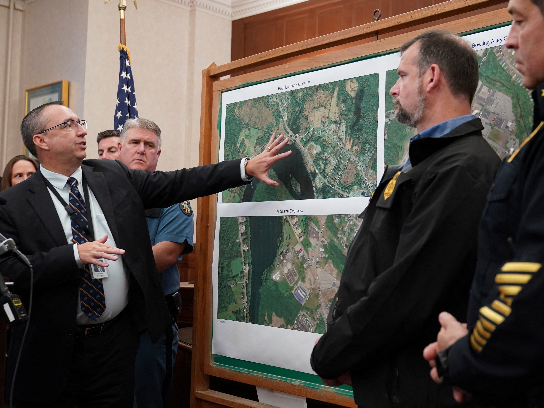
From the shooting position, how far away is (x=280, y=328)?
249cm

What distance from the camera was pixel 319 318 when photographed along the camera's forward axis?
7.69 ft

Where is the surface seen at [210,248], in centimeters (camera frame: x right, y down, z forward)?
(-27, 20, 286)

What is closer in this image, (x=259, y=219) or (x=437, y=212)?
(x=437, y=212)

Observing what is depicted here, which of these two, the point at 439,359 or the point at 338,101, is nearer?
the point at 439,359

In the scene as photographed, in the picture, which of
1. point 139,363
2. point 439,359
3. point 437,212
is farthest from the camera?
point 139,363

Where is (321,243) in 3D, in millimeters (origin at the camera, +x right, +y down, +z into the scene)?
(181, 144, 2349)

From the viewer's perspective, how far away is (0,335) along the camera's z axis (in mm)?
1635

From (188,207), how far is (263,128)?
63 cm

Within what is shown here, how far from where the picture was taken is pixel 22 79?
21.4ft

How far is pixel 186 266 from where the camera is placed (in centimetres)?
613

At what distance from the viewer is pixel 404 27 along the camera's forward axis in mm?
2156

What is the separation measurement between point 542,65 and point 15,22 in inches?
254

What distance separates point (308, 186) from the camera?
242cm

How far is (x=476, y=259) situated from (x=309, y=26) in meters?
5.11

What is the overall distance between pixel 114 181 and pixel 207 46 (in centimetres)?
426

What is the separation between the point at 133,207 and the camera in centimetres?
253

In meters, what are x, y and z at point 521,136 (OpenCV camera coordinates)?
(0.72, -0.19, 1.80)

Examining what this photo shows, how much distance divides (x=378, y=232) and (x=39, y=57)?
18.4 feet

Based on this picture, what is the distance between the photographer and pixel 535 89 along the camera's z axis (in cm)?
103

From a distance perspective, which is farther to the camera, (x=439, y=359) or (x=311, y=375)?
(x=311, y=375)

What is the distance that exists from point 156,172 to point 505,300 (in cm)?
201

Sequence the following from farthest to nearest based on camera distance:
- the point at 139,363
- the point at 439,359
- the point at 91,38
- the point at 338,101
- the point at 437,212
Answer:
the point at 91,38 → the point at 139,363 → the point at 338,101 → the point at 437,212 → the point at 439,359
